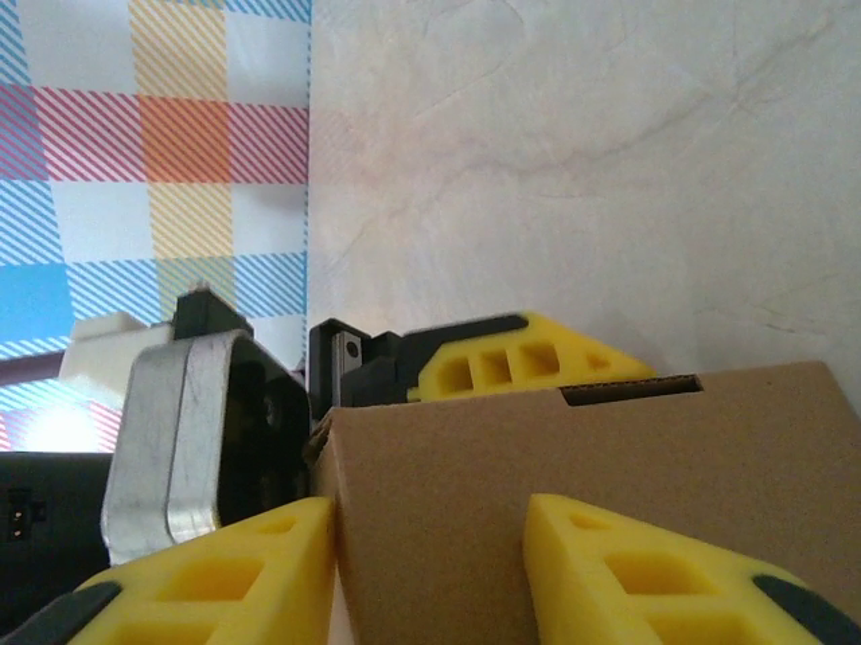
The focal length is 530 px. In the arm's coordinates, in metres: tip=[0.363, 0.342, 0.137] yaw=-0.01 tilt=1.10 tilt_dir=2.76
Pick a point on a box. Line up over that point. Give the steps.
Box: pixel (740, 462)
Where the gripper would land: (432, 523)
Error right in the image ≈ 0.013 m
Error up in the image ≈ 0.002 m
Image right, in the arm's axes = (cos(yaw), sin(yaw)) = (cos(-0.01), sin(-0.01)) = (1.000, -0.010)
Image up, in the arm's axes = (-sin(yaw), cos(yaw)) = (0.010, 1.000)
Move = error right × image right + error up × image up = 0.013 × (1.000, -0.010) + 0.002 × (0.010, 1.000) = (0.013, 0.002) m
Target = tip + move = (0.363, 0.342) + (0.013, 0.002) = (0.376, 0.344) m
Length of the move = √(0.013² + 0.002²) = 0.013 m
Lined up to begin with (within 0.02 m)? 0.013 < 0.02, so yes
